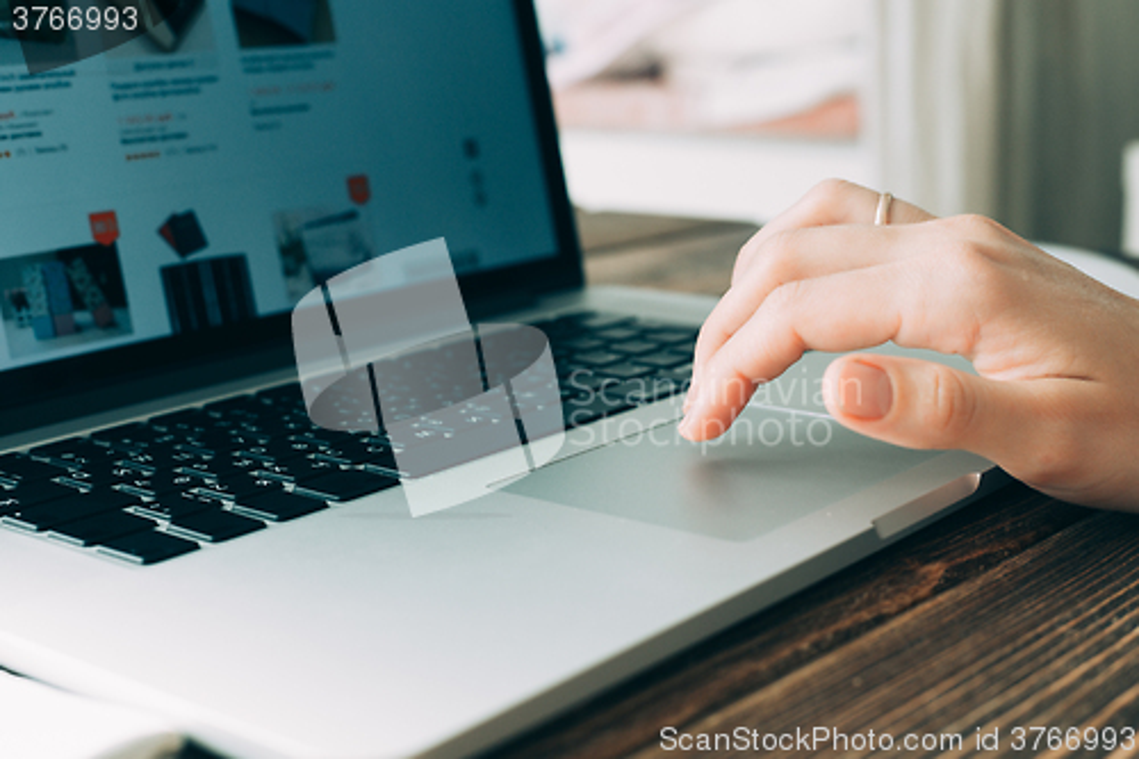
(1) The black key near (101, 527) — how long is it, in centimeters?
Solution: about 1.9 cm
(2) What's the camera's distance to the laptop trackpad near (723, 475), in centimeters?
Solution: about 28.7 cm
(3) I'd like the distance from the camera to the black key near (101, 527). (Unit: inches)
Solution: about 10.8 in
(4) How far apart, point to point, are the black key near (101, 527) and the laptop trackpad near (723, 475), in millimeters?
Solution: about 118 mm
